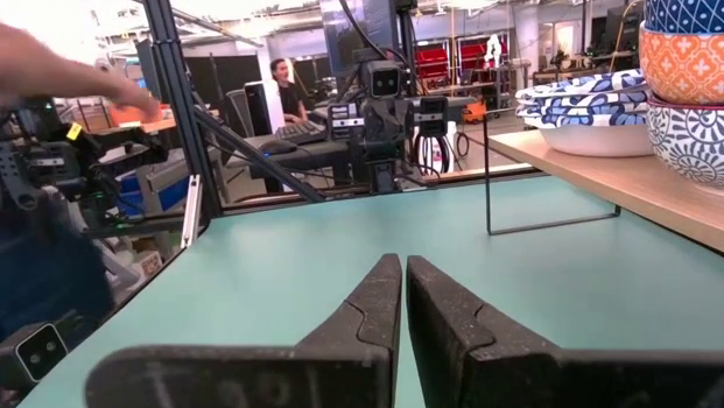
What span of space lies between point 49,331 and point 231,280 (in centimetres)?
20.8

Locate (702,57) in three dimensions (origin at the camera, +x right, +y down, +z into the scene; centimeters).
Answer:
(18.6, -8.0, 20.1)

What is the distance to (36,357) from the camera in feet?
1.259

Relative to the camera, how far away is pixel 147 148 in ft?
2.999

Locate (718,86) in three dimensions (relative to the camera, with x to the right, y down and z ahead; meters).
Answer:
(0.195, -0.064, 0.201)

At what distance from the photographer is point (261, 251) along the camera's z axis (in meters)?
0.632

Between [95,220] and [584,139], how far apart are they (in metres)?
0.947

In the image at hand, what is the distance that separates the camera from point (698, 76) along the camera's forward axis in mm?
206

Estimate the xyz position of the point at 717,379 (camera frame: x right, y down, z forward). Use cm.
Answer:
(3.3, 1.6, 3.4)

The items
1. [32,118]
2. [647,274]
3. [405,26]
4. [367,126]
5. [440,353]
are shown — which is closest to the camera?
[440,353]

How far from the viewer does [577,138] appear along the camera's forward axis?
34.2 centimetres

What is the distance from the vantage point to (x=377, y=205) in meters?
0.764

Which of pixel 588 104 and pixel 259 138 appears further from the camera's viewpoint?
pixel 259 138

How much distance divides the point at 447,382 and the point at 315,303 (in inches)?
16.76

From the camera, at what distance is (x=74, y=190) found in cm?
81.2

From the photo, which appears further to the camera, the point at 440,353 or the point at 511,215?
the point at 511,215

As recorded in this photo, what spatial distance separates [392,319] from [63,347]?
49.9 centimetres

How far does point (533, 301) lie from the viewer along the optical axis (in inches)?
16.83

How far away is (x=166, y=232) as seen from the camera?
0.839 metres

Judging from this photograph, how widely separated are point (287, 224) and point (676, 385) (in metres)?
0.715

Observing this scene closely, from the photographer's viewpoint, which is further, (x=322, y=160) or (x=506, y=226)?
(x=322, y=160)

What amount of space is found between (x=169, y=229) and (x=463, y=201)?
62.2cm

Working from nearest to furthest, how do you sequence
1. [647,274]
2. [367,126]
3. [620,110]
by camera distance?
[620,110] → [647,274] → [367,126]
